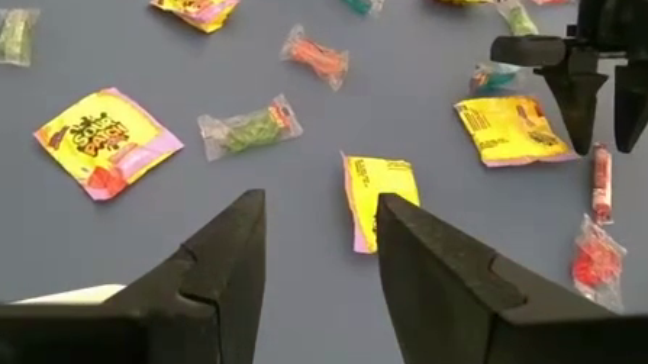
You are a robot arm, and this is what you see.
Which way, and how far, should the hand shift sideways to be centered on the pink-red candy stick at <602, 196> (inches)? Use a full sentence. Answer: To line the gripper up with the pink-red candy stick at <602, 196>, it needs to move 9.4 in right.
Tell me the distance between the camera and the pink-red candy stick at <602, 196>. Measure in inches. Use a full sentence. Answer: The depth of the pink-red candy stick at <602, 196> is 14.4 in.
